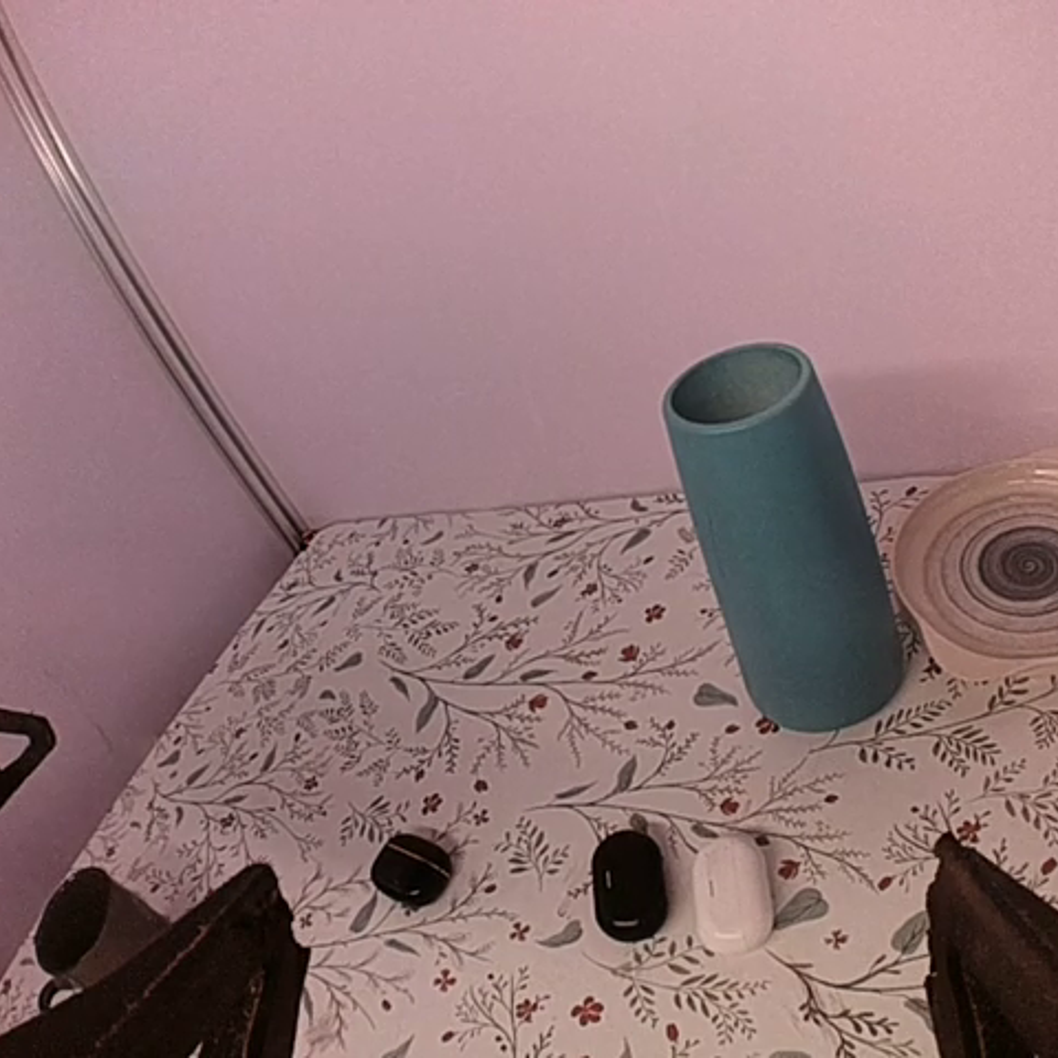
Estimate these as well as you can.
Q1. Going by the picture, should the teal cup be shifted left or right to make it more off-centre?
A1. right

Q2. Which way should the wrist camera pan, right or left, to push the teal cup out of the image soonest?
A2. left

